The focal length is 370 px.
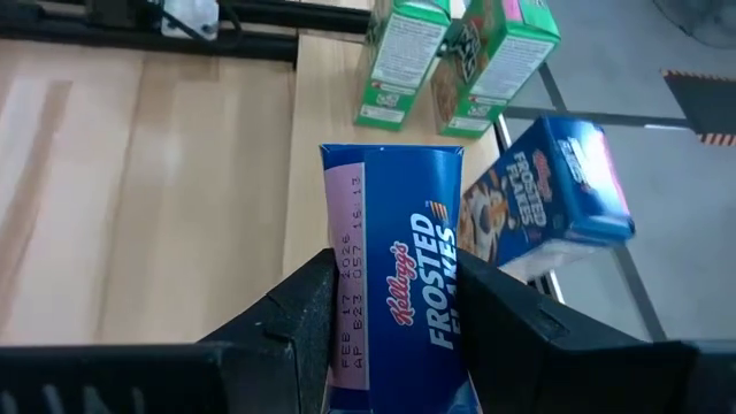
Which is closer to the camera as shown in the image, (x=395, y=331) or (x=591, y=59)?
(x=395, y=331)

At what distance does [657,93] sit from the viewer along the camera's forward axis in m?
1.880

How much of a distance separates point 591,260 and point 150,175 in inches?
60.15

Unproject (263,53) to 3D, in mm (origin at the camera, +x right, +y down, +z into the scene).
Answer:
(-106, -156, 390)

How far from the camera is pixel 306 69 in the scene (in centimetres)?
35.0

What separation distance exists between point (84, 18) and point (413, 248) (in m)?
0.418

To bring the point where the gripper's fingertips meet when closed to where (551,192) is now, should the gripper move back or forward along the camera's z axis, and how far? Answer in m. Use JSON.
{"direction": "forward", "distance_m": 0.098}

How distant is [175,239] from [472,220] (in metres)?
0.234

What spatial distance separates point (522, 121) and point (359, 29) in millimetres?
1354

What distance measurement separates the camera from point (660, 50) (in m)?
2.055

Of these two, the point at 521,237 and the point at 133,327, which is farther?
the point at 133,327

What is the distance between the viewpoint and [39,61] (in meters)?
0.337

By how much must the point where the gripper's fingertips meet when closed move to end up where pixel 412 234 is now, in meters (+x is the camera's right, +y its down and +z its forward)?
(0.001, -0.011, -0.015)

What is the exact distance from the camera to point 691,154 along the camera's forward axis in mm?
1806

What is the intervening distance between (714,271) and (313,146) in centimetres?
194.2

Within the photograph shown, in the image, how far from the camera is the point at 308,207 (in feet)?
0.960

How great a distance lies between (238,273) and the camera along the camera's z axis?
301 millimetres

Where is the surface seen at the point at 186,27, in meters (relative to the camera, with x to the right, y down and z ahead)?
(-0.174, -0.171, 0.362)

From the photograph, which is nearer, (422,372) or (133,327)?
(422,372)

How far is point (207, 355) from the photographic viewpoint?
35mm

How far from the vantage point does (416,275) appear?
0.300ft

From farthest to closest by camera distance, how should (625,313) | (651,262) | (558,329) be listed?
(651,262), (625,313), (558,329)

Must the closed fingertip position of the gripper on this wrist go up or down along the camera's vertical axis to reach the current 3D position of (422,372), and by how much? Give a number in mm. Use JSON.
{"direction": "down", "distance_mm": 21}

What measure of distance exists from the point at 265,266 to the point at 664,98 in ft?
7.563

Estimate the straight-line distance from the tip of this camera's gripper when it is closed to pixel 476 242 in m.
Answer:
0.182

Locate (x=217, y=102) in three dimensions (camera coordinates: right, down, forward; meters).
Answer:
(-0.143, -0.098, 0.363)

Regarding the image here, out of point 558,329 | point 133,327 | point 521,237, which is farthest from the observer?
point 133,327
